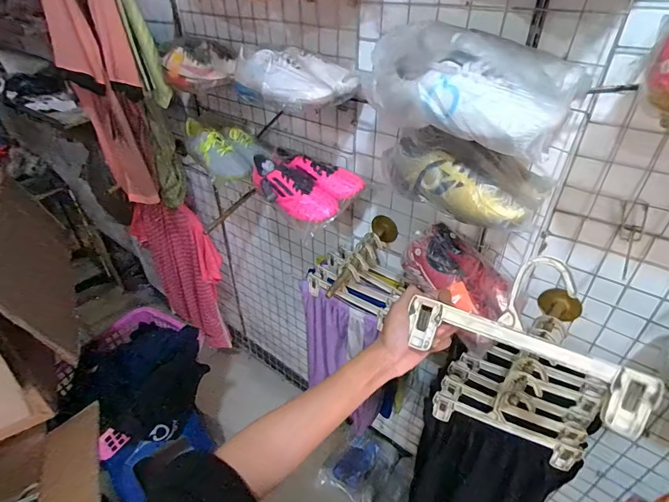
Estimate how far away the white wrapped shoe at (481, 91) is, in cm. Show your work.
Opposite edges: (372, 51), (567, 117)
Real size across the line of sight ≈ 29.0 cm
Size in pixels = √((567 − 372)² + (117 − 51)²) = 206 px
Focal length ≈ 370 px
Depth = focal length × real size ÷ size in pixels = 370 × 29.0 ÷ 206 = 52.1 cm
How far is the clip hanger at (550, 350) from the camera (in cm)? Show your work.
Opposite edges: (412, 301), (659, 403)
Real size across the line of sight ≈ 28.6 cm
Size in pixels = √((659 − 412)² + (403 − 301)²) = 267 px
Depth = focal length × real size ÷ size in pixels = 370 × 28.6 ÷ 267 = 39.6 cm
